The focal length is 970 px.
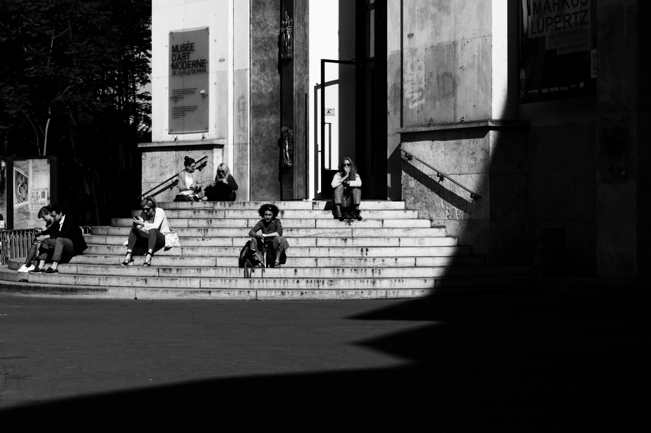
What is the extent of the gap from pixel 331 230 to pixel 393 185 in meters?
2.76

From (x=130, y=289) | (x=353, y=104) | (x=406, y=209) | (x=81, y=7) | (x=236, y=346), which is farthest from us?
(x=81, y=7)

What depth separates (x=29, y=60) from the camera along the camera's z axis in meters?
31.4

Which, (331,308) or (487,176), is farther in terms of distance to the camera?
(487,176)

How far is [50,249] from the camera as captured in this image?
58.9ft

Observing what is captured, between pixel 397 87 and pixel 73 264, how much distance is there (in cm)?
732

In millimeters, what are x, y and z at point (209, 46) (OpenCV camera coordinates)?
(-2676, -3917, 22391)

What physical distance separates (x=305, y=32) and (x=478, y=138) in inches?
251

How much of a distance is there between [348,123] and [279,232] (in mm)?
7542

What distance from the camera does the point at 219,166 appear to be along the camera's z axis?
21281mm

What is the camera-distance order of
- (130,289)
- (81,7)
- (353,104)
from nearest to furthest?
(130,289), (353,104), (81,7)

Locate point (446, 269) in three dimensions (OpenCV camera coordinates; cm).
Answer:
(206, 90, 1656)

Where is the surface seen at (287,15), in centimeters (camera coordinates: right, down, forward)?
(-87, -462, 2234)

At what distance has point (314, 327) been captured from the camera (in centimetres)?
1147

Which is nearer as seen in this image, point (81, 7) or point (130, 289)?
point (130, 289)

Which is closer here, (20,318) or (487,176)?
(20,318)

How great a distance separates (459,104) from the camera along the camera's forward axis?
18391 mm

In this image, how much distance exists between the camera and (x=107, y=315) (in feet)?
42.9

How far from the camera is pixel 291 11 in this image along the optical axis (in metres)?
22.3

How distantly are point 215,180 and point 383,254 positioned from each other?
5761mm

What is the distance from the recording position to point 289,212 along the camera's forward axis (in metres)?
18.8

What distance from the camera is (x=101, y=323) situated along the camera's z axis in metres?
12.1

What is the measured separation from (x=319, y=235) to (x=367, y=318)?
5.54 m
